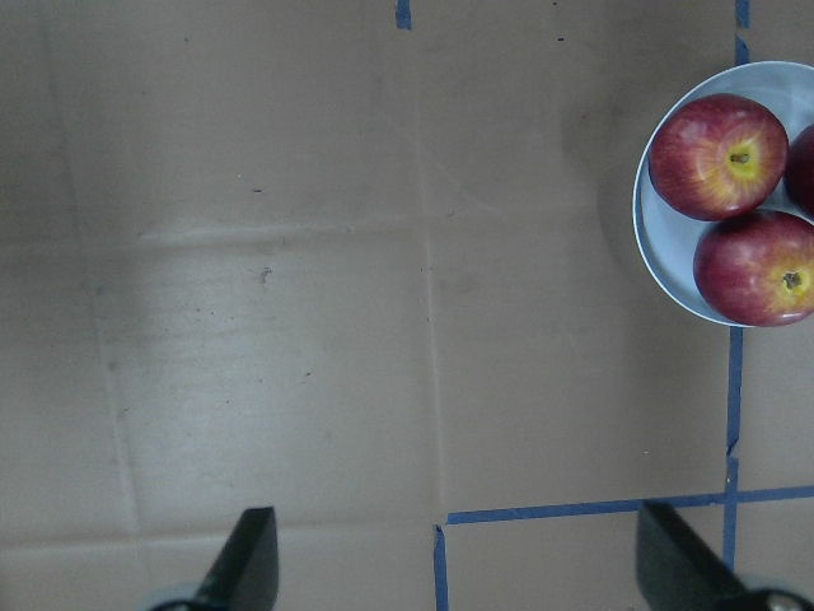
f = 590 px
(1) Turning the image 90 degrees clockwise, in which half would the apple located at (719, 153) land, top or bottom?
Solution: bottom
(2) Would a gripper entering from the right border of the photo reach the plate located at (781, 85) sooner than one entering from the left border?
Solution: yes
